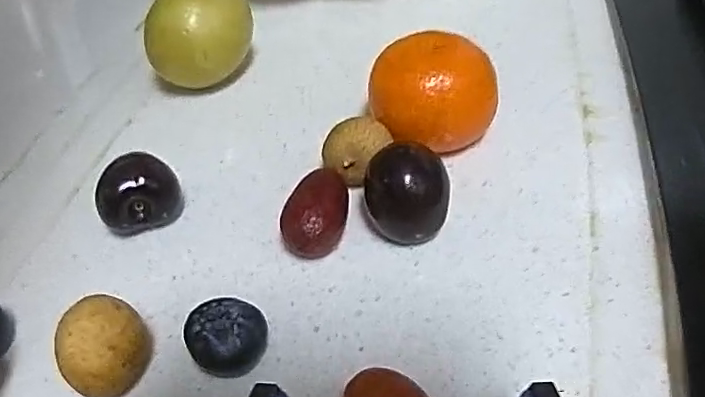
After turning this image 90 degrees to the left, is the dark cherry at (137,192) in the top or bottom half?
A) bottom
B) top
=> A
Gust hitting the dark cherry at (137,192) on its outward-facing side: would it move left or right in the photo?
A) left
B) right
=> B
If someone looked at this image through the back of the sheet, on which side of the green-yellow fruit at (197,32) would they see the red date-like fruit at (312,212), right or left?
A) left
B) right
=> A
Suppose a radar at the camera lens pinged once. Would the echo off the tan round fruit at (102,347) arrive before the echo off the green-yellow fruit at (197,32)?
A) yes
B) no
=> A
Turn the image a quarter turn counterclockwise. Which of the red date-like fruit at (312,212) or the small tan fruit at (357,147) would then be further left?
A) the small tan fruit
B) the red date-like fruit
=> A
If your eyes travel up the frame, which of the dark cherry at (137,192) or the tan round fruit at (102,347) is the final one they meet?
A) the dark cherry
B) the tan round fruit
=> A
